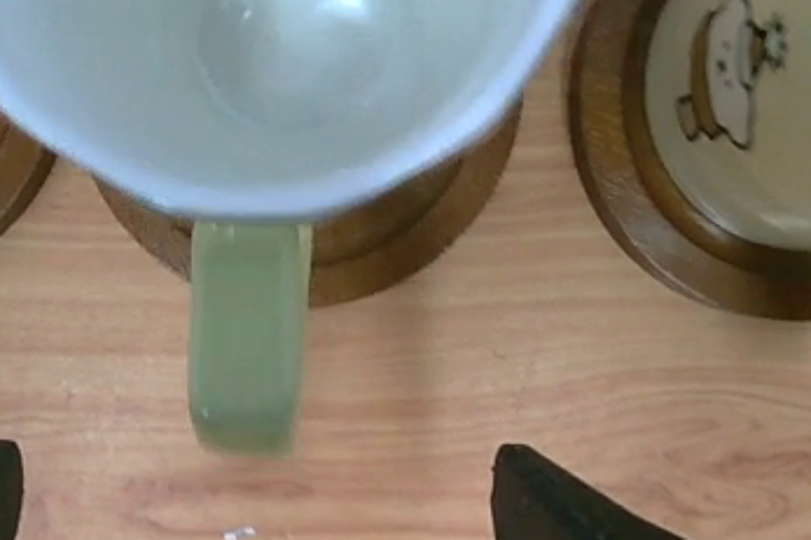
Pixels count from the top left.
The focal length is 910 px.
How far is the handle at 248,272 from me, looking through this camera (centimeters)? Leave out the unit.

12.9

Is the pointing axis of your fingers within 2 centimeters of the handle at 248,272?

no

